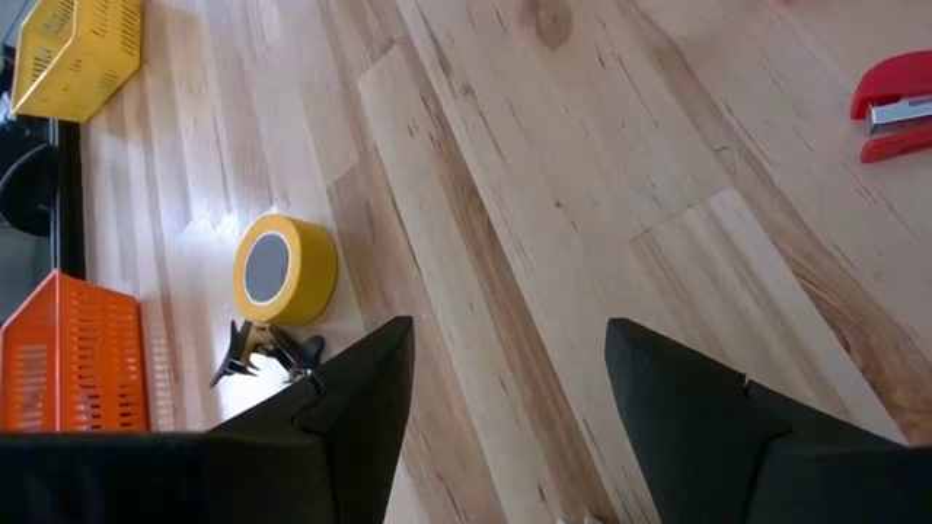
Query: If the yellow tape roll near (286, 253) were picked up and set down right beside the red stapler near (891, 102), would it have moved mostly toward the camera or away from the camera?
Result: toward the camera
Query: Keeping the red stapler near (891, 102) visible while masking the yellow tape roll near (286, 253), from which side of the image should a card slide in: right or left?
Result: left
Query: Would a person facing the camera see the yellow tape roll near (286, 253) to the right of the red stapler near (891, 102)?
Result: yes
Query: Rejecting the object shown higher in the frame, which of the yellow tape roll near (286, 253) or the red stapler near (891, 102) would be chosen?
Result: the yellow tape roll
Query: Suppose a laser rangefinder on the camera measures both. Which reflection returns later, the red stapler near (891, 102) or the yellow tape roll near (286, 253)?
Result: the yellow tape roll
